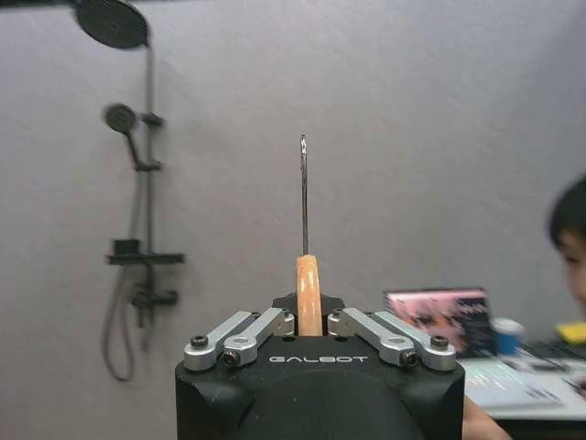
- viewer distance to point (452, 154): 1.4 m
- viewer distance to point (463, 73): 1.4 m
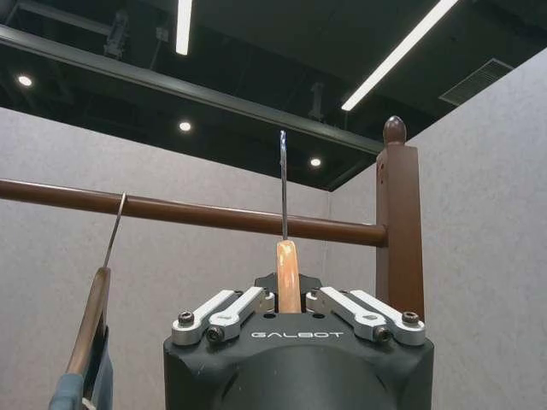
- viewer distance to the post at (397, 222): 0.4 m
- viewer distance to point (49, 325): 1.5 m
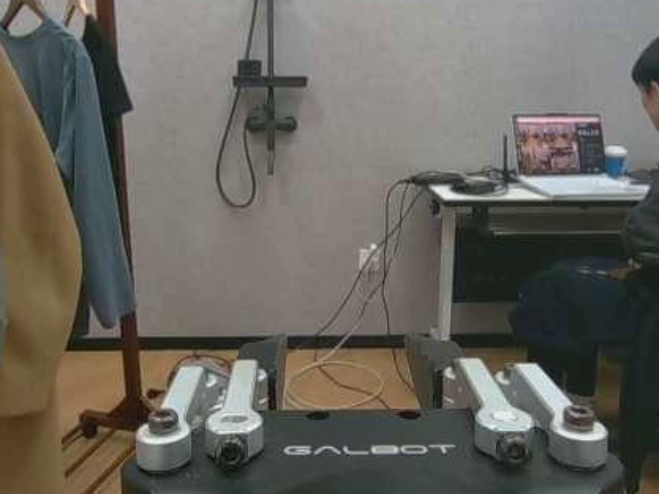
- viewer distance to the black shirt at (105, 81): 1.4 m
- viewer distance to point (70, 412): 2.1 m
